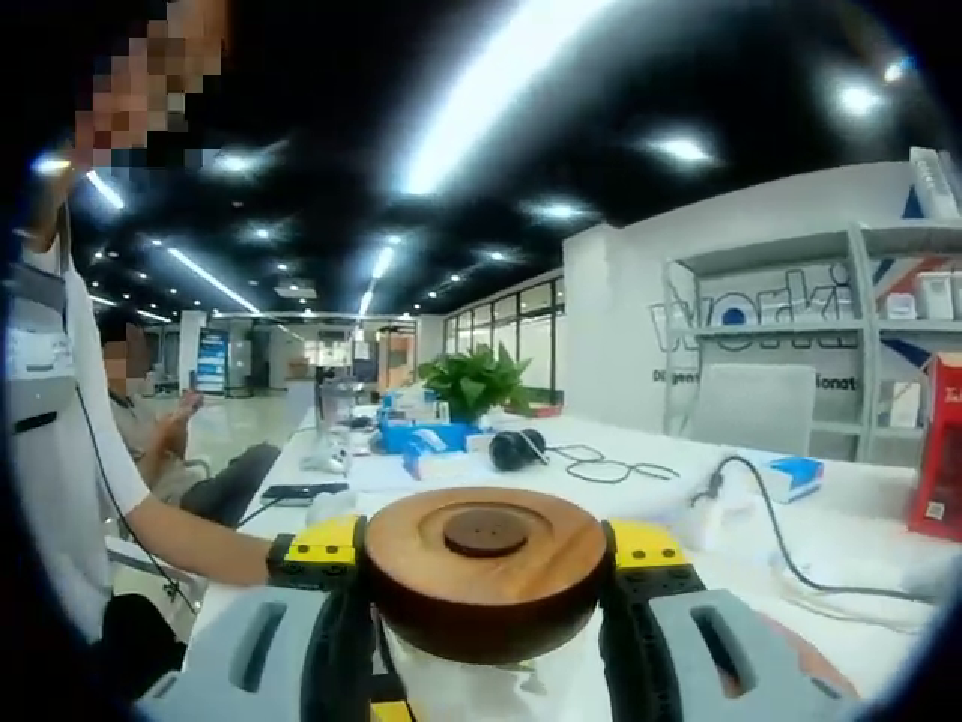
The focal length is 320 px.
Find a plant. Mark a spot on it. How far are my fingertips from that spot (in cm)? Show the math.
Where the fingertips would meet: at (522, 501), depth: about 12.8 cm
Plant: at (475, 382), depth: about 90.8 cm
Ahead = object depth - fingertip depth = 90.8 - 12.8 = 78.0 cm
Right of the fingertips: about -6.8 cm
Down from the fingertips: about -2.2 cm
Total distance = sqrt(ahead^2 + right^2 + down^2) = sqrt(78.0^2 + (-6.8)^2 + (-2.2)^2) = 78.3 cm
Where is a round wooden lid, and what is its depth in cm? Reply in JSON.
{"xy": [486, 575], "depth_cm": 6.9}
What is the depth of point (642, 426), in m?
2.834
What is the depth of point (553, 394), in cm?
463.2
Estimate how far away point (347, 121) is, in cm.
158.8
